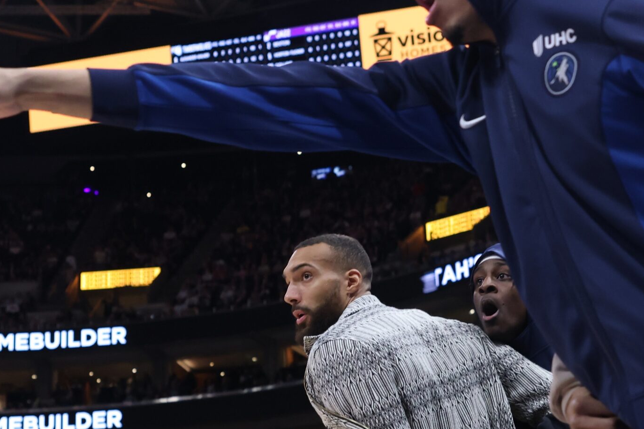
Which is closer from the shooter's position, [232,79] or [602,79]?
[602,79]

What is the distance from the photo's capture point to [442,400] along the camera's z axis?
263cm

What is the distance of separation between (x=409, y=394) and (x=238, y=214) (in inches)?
1192

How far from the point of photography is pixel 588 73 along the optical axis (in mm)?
1571

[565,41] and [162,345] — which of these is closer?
[565,41]

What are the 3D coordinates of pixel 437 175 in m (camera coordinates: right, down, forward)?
(3.23, -1.10, 28.82)

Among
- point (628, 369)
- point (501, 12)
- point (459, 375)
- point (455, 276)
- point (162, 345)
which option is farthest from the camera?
point (162, 345)

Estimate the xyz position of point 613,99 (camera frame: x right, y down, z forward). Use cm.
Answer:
(44, -17, 155)

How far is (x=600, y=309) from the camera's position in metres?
1.51

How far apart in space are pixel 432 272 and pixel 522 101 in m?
21.5

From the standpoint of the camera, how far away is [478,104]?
1.86 m

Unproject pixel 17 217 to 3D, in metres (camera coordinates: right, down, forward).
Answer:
(-9.49, 0.10, 33.02)

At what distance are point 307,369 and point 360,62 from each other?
61.9 feet

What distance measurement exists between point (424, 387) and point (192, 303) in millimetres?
26592

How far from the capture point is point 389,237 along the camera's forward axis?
1083 inches

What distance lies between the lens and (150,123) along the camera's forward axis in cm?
192

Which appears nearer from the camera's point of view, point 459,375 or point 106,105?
point 106,105

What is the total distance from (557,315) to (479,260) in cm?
185

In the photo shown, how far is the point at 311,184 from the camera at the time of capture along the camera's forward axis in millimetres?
31573

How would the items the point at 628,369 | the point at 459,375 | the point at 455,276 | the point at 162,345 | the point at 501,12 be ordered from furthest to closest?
the point at 162,345, the point at 455,276, the point at 459,375, the point at 501,12, the point at 628,369

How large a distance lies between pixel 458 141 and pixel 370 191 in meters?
28.3

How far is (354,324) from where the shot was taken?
105 inches

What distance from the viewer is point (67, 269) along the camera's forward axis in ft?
105
